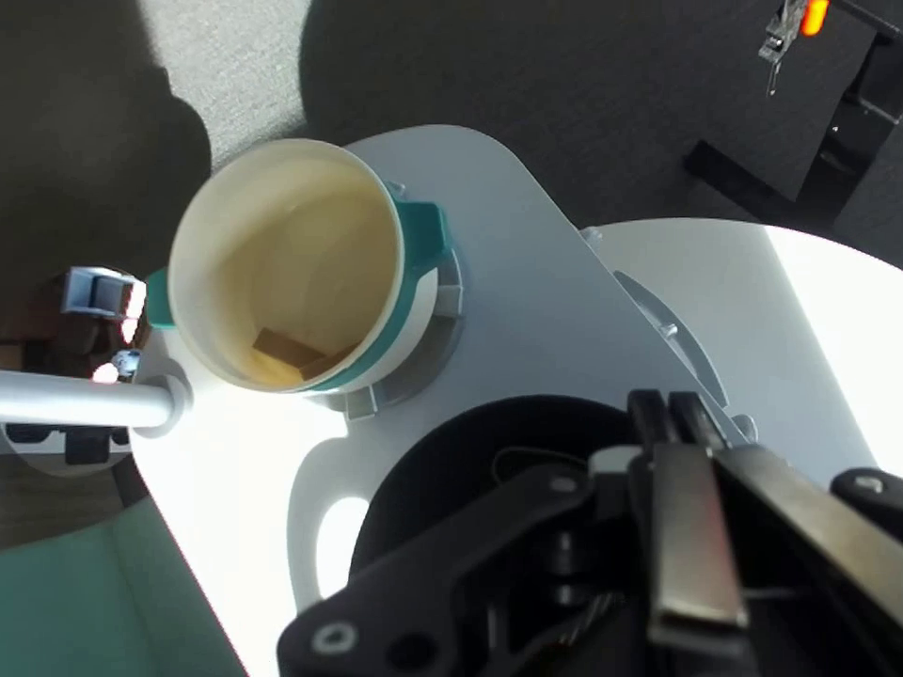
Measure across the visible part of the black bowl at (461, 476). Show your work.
Physical span ≈ 11.0 cm
Opposite edges: (366, 512), (607, 405)
Span in the image = √((607 − 366)² + (512 − 405)²) = 264 px
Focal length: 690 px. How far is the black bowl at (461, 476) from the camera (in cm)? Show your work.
Distance from the camera = focal length × physical span / span in the image = 690 × 11.0 / 264 = 28.8 cm
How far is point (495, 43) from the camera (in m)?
1.753
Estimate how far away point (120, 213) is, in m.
1.885
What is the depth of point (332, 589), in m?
0.383
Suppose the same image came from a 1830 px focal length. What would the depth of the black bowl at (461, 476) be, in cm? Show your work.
Distance from the camera = focal length × physical span / span in the image = 1830 × 11.0 / 264 = 76.2 cm
